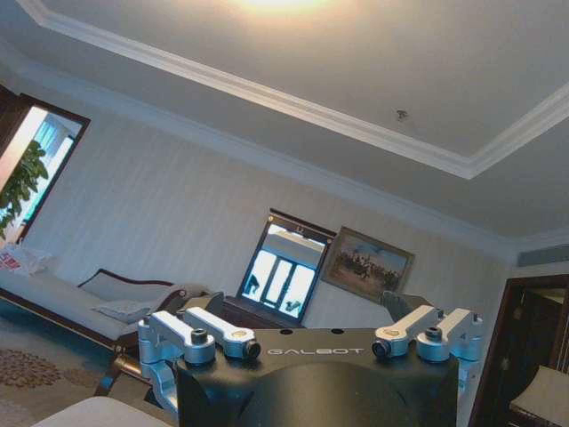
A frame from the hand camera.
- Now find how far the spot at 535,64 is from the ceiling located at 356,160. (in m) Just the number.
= 1.68
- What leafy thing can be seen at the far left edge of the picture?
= A green plant
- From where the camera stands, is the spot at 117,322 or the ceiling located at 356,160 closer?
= spot at 117,322
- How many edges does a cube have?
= Twelve edges
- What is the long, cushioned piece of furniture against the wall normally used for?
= It is normally used for sitting or lounging on.
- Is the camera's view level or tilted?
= It is tilted
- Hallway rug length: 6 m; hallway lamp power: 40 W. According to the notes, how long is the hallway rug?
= The hallway rug is 6 m long.
